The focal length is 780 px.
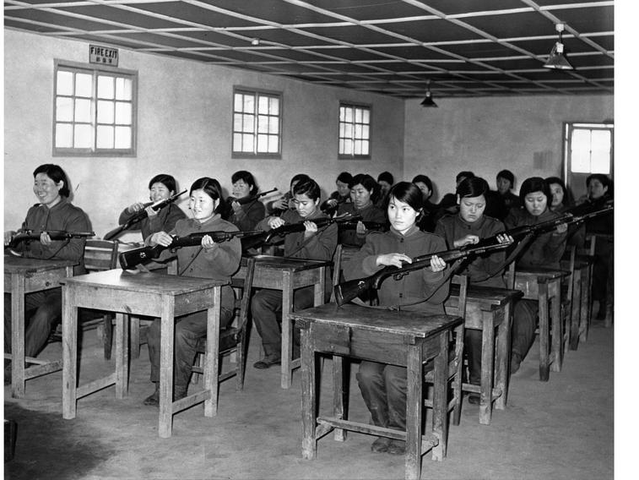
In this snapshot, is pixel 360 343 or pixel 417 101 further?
pixel 417 101

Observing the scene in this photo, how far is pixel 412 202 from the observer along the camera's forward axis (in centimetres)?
382

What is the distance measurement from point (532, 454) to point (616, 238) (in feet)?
9.93

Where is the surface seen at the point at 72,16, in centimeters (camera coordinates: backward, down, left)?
(-573, -165, 183)

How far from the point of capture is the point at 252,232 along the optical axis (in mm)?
4924

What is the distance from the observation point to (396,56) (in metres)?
7.51

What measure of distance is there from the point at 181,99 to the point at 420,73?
2782mm

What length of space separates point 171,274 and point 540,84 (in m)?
6.97

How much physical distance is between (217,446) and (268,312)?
5.64 feet

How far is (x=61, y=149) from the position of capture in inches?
270

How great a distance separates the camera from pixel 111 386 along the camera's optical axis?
15.7ft

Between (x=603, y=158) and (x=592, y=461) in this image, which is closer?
(x=592, y=461)

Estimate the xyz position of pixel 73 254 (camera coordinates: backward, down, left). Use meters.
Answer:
(-5.20, 0.10, 1.65)

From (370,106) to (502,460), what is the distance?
8.71 m

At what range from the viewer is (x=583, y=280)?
6.37 meters

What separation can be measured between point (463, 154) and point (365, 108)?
179 cm

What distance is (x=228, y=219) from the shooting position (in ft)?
24.7

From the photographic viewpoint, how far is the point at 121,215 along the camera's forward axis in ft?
22.1

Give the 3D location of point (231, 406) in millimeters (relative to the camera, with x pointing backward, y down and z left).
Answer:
(-4439, 951, 501)

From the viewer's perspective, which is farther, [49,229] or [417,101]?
[417,101]

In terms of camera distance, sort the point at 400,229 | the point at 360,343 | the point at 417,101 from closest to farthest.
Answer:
the point at 360,343
the point at 400,229
the point at 417,101

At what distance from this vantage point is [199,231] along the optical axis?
14.8 ft

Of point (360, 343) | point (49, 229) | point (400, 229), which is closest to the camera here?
point (360, 343)
